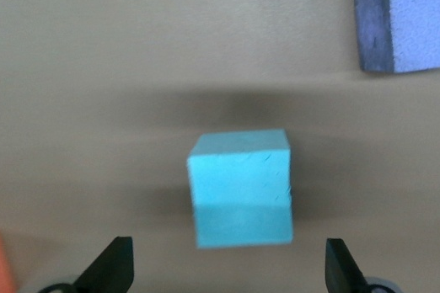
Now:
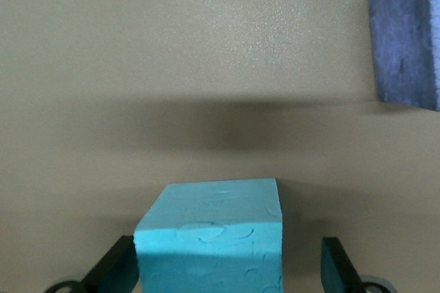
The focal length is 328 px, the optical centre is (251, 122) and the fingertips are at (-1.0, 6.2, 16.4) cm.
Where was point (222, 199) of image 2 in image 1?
[245, 140]
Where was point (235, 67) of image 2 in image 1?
[253, 45]
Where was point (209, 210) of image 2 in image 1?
[237, 146]
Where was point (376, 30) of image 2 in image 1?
[359, 16]
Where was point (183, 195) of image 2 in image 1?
[216, 139]
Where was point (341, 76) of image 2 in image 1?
[333, 50]
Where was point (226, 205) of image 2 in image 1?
[248, 143]
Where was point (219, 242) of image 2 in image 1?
[247, 164]
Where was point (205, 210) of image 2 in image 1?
[234, 146]
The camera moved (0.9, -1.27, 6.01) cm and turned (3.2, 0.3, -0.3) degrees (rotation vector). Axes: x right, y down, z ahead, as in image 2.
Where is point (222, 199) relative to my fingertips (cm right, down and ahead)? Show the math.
Same point in image 1: (245, 140)
Lens distortion: small
Corrected for the turn = (245, 140) rotated by (-3.2, -0.3, 0.3) degrees = (243, 158)
Disparity in y = 158 − 199 = -41 px
Pixels from centre = 158 − 122 = 36 px
Depth = (focal length × move down − pixels from centre × move ahead) ÷ disparity = (328 × (-1.27) − 36 × 6.01) ÷ (-41) = (-416.56 − 216.36) ÷ (-41) = -632.92 ÷ (-41) = 15.4 cm
Right of the camera = (x − centre x) × depth ÷ focal length = (222 − 251) × 15.4 ÷ 328 = -1.4 cm
Down from the camera = (y − centre y) × depth ÷ focal length = (199 − 122) × 15.4 ÷ 328 = 3.6 cm
Offset = (right, down, depth) − fingertips = (-1.4, 3.6, 15.4) − (-1.0, 6.2, 16.4) = (-0.4, -2.6, -1.0) cm
Would the fingertips close on that exact spot? no
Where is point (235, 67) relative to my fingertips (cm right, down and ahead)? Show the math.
Same point in image 1: (253, 45)
Lens distortion: small
Corrected for the turn = (253, 45) rotated by (-3.2, -0.3, 0.3) degrees = (252, 64)
Disparity in x = 252 − 235 = 17 px
Pixels from centre = 252 − 251 = 1 px
Depth = (focal length × move right − pixels from centre × move ahead) ÷ disparity = (328 × 0.9 − 1 × 6.01) ÷ 17 = (295.2 − 6.01) ÷ 17 = 289.19 ÷ 17 = 17.0 cm
Right of the camera = (x − centre x) × depth ÷ focal length = (235 − 251) × 17.0 ÷ 328 = -0.8 cm
Down from the camera = (y − centre y) × depth ÷ focal length = (67 − 122) × 17.0 ÷ 328 = -2.9 cm
Offset = (right, down, depth) − fingertips = (-0.8, -2.9, 17.0) − (-1.0, 6.2, 16.4) = (0.2, -9.1, 0.6) cm
Would the fingertips close on that exact spot? no
